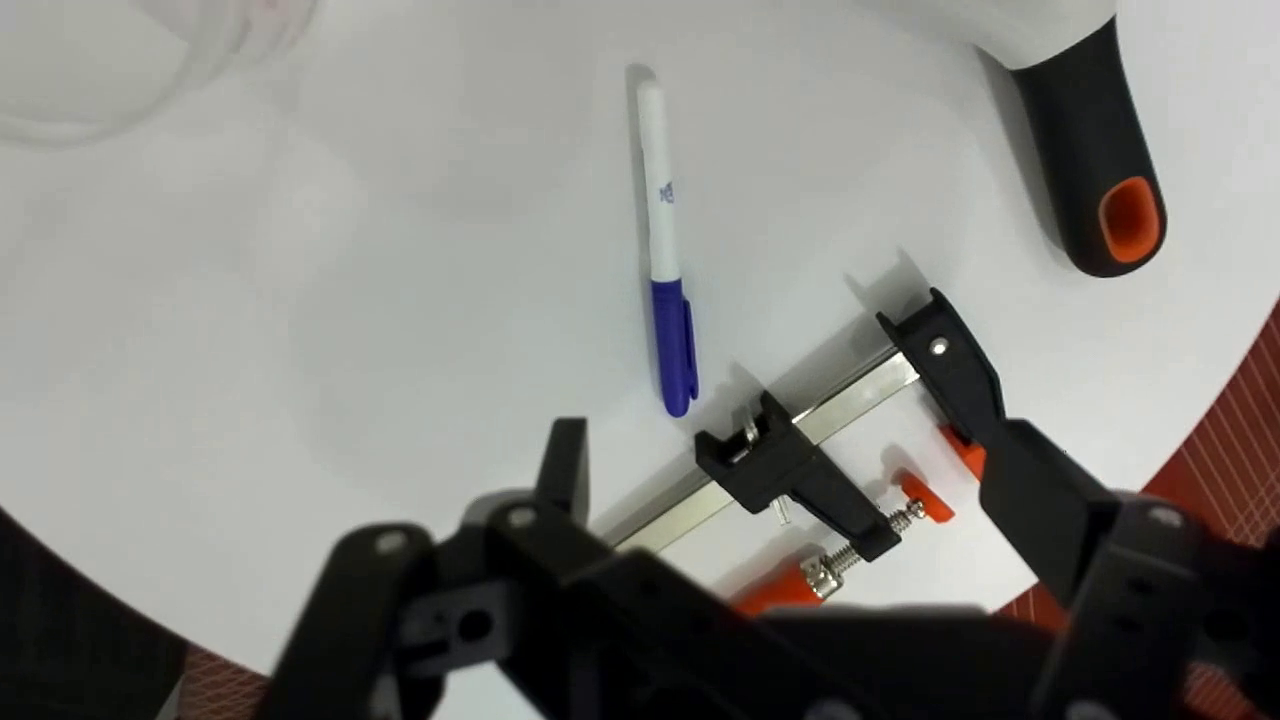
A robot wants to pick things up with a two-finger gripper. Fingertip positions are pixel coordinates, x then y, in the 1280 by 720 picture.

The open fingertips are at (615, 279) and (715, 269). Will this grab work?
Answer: Yes

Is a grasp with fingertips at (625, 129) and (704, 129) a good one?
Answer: No

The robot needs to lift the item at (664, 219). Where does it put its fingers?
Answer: [[623, 267], [703, 257]]

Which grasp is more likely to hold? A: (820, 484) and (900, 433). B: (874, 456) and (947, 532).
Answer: B

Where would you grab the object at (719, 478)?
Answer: [[787, 511], [865, 463]]

